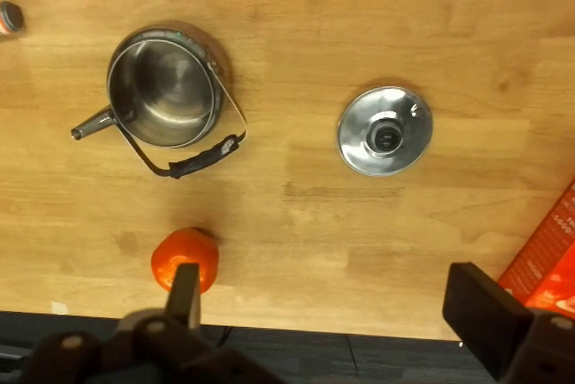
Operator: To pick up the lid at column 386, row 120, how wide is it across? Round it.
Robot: The physical width of the lid at column 386, row 120 comes out to 9 centimeters.
